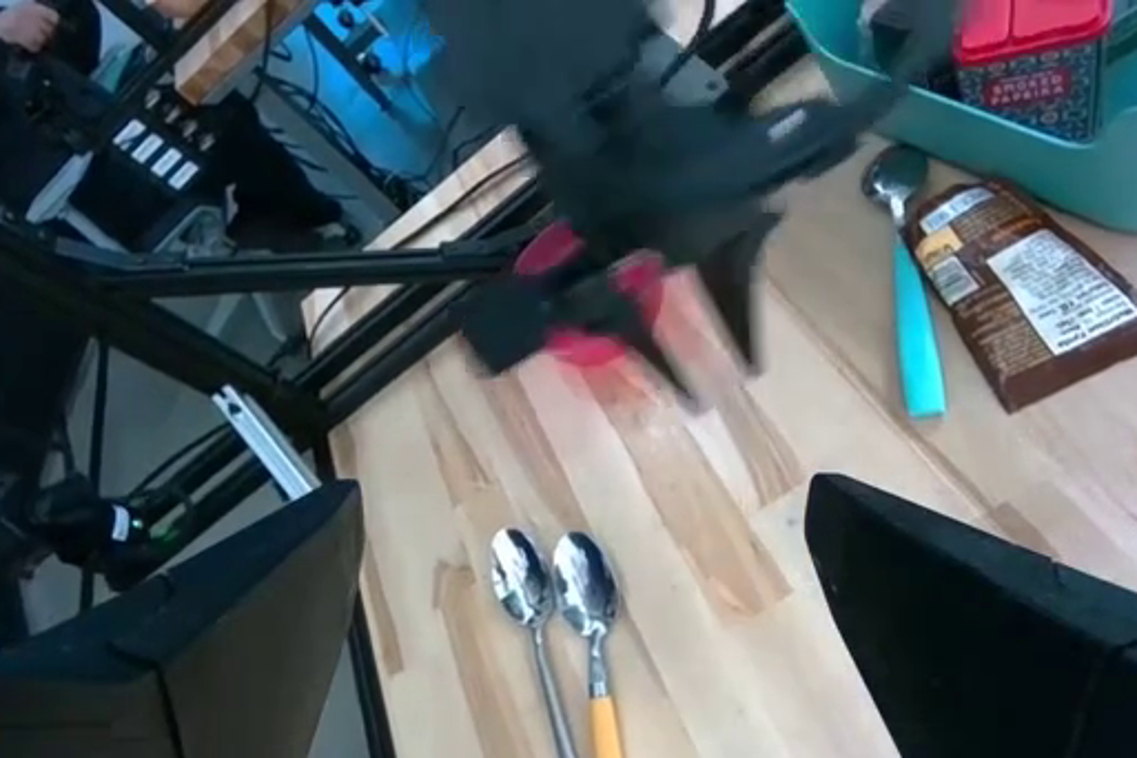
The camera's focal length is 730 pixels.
Suppose the picture is rotated 270 degrees counterclockwise. Is the brown food packet seen at <1056, 320> then in the top or bottom half? Return JSON.
Answer:
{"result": "bottom"}
If a pan meant to centre the brown food packet seen at <1056, 320> went the right way but far too far, which edge of the view would the brown food packet seen at <1056, 320> drift toward, left or right? Return JSON.
Answer:
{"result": "left"}
